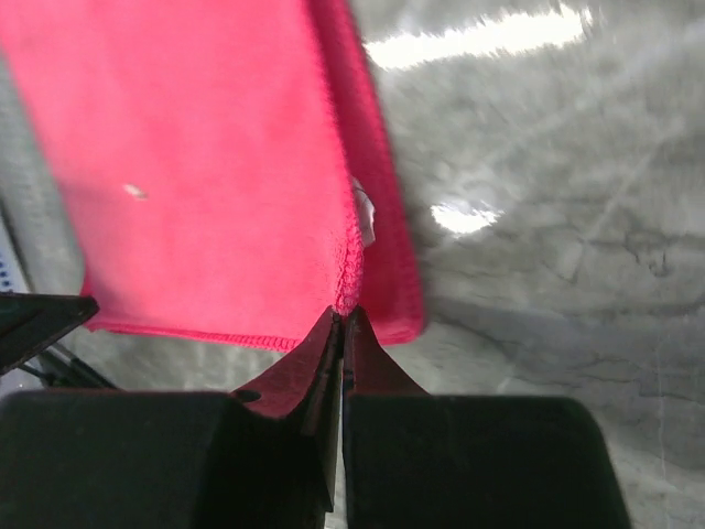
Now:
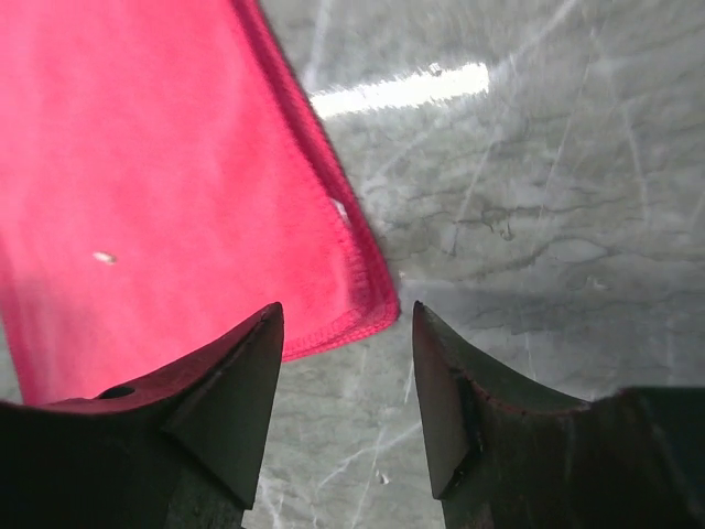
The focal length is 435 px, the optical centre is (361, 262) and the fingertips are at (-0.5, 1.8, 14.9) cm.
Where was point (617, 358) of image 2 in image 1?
out of view
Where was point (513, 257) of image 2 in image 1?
[663, 300]
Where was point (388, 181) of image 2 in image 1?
[495, 176]
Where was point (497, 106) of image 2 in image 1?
[683, 86]
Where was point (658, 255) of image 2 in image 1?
out of view
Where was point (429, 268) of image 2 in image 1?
[534, 293]
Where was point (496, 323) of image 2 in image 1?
[618, 377]
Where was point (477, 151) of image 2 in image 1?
[635, 150]
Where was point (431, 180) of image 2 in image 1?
[557, 182]
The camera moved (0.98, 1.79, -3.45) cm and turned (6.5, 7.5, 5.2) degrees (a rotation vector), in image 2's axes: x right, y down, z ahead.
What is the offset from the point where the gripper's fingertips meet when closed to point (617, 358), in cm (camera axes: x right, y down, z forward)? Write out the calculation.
Same point in image 1: out of view, so can't triangulate
Estimated depth ≈ 14.4 cm
Right of the camera = (x − centre x) × depth ÷ focal length = (617 − 361) × 14.4 ÷ 435 = 8.5 cm
Down from the camera = (y − centre y) × depth ÷ focal length = (358 − 262) × 14.4 ÷ 435 = 3.2 cm
Offset = (right, down, depth) − fingertips = (8.5, 3.2, 14.4) − (-0.5, 1.8, 14.9) = (9.0, 1.4, -0.5) cm
Between the fingers? no
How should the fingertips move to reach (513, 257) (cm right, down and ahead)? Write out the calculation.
Same point in image 1: (663, 300)
Lens distortion: small
Corrected for the turn = (663, 300) rotated by (-6.5, -7.5, -5.2) degrees = (592, 322)
Parallax in x = 592 − 513 = 79 px
Pixels from centre = 592 − 361 = 231 px
Depth = (focal length × move right − pixels from centre × move ahead) ÷ parallax = (435 × 0.98 − 231 × (-3.45)) ÷ 79 = (426.3 − (-796.95)) ÷ 79 = 1223.25 ÷ 79 = 15.5 cm
Right of the camera = (x − centre x) × depth ÷ focal length = (513 − 361) × 15.5 ÷ 435 = 5.4 cm
Down from the camera = (y − centre y) × depth ÷ focal length = (257 − 262) × 15.5 ÷ 435 = -0.2 cm
Offset = (right, down, depth) − fingertips = (5.4, -0.2, 15.5) − (-0.5, 1.8, 14.9) = (5.9, -2.0, 0.6) cm
Between the fingers? no
